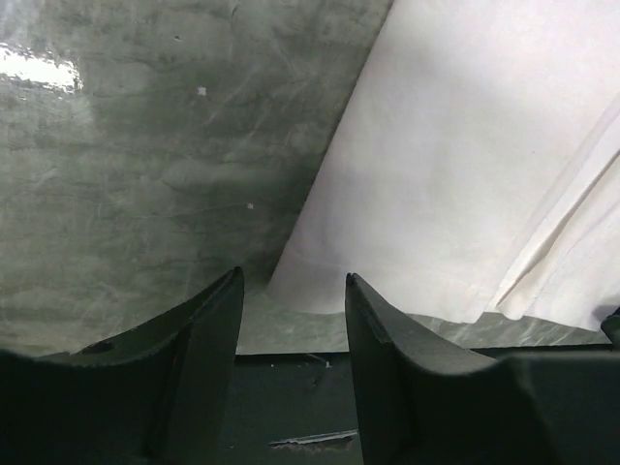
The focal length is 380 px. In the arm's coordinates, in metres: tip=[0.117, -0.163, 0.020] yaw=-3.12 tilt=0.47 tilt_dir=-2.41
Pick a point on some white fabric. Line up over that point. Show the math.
White fabric: at (466, 189)
Where the gripper would land: (282, 259)
Gap right in the picture ≈ 0.087 m
Gap up in the picture ≈ 0.019 m
Picture right, in the arm's axes = (cos(yaw), sin(yaw)) = (cos(-3.12), sin(-3.12)) = (-1.000, -0.022)
Picture up, in the arm's axes = (-sin(yaw), cos(yaw)) = (0.022, -1.000)
Move = gap right × picture right + gap up × picture up = 0.087 × (-1.000, -0.022) + 0.019 × (0.022, -1.000) = (-0.087, -0.021) m
Target = tip + move = (0.117, -0.163) + (-0.087, -0.021) = (0.030, -0.184) m
Distance to move = √((-0.087)² + (-0.021)²) = 0.089 m
Lined up to begin with (within 0.02 m)? 0.089 ≥ 0.02, so no
